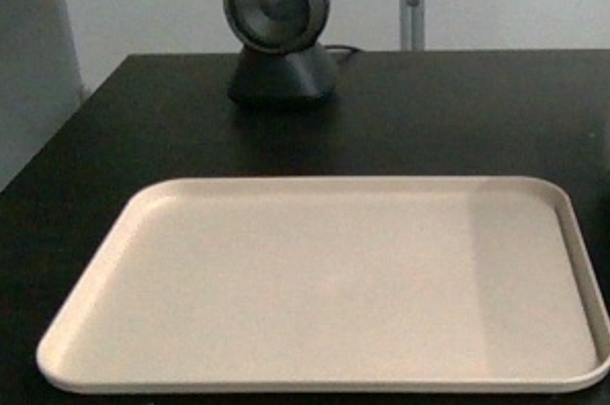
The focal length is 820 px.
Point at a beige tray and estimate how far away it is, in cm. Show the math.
Location: (228, 285)
Opposite edges: (76, 285), (596, 285)
Size in the image = 596 - 76 = 520 px
Real size: about 30.1 cm
Distance = focal length * real size / size in the image = 820 * 30.1 / 520 = 47.5 cm
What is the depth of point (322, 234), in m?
0.543
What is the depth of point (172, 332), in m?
0.455
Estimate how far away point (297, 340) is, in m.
0.447
